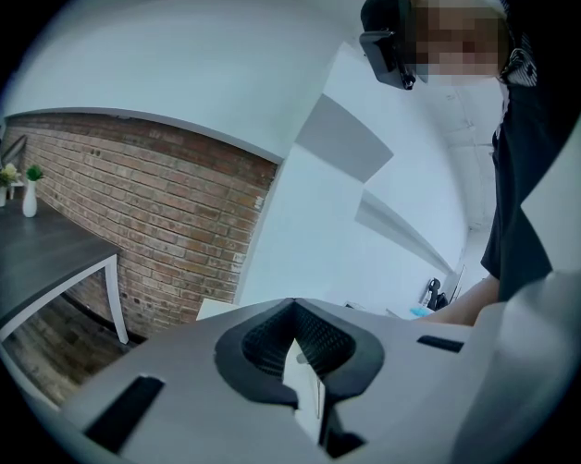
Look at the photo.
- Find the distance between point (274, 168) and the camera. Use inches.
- It's about 24.4 in away.
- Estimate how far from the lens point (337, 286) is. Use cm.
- About 83.8 cm from the camera.
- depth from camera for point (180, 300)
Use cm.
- Approximately 58.2 cm.
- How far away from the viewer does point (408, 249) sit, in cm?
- That's 106.9 cm.
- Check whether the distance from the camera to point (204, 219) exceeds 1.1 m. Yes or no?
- No.
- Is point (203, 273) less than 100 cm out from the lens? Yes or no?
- Yes.
